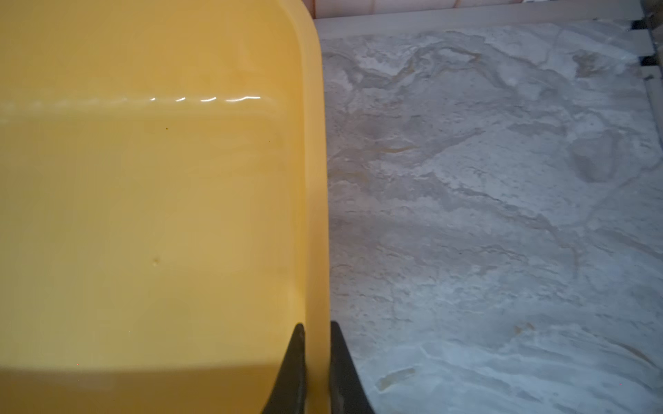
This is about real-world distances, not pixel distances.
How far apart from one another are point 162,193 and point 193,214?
0.96 inches

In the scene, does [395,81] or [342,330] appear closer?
[342,330]

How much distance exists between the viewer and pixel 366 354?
5.43 inches

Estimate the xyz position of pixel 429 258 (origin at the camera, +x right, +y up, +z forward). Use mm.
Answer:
(69, -32, 145)

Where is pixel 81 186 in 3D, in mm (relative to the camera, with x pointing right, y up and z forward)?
(-158, 11, 153)

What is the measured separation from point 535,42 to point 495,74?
39mm

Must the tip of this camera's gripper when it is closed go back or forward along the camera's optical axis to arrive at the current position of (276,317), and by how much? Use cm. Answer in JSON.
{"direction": "forward", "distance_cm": 4.3}

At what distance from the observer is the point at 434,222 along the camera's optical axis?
148mm

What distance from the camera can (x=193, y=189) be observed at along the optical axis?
146 millimetres

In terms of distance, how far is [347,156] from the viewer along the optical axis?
159 mm

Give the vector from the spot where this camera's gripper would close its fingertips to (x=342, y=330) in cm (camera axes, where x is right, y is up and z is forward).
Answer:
(1.3, -2.1, 4.5)

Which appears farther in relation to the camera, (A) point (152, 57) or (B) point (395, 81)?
(B) point (395, 81)

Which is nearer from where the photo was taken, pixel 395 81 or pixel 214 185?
pixel 214 185

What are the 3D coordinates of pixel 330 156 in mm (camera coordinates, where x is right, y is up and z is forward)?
(7, 31, 160)

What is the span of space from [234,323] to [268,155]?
9.8 cm

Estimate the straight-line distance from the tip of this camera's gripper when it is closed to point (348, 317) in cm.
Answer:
5.1

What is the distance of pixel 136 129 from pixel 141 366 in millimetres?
139

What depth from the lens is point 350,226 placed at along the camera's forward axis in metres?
0.151

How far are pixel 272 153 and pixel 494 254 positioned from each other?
0.493ft

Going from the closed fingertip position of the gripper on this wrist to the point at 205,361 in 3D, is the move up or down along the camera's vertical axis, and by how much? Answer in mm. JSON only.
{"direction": "down", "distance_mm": 37}

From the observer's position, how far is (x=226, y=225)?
14.4cm

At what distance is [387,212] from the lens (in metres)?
0.151

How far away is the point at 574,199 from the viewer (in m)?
0.146

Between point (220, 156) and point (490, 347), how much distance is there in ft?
0.639

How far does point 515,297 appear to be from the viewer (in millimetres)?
138
